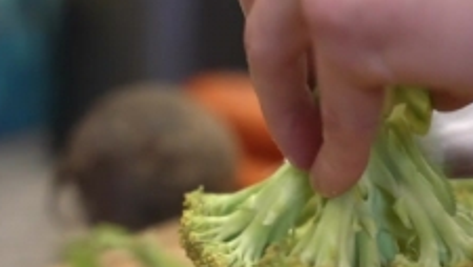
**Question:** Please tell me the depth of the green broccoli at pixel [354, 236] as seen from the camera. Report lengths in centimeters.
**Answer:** About 57.4 centimeters.

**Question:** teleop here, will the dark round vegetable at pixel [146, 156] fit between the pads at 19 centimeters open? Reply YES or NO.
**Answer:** YES.

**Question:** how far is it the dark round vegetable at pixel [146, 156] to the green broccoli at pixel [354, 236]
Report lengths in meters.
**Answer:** About 0.270 meters.

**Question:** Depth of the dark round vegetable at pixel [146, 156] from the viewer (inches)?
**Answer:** About 32.5 inches.

